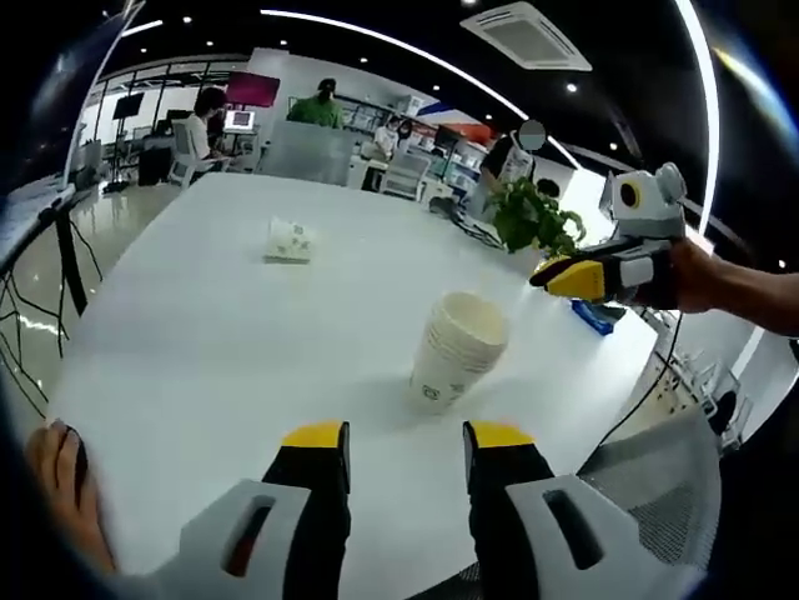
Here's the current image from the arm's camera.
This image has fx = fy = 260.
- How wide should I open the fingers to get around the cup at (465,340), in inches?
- About 2.6 inches.
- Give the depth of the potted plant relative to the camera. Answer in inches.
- 28.5 inches from the camera.
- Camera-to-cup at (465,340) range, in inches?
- 7.9 inches.
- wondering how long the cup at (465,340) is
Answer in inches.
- About 5.0 inches, I think.
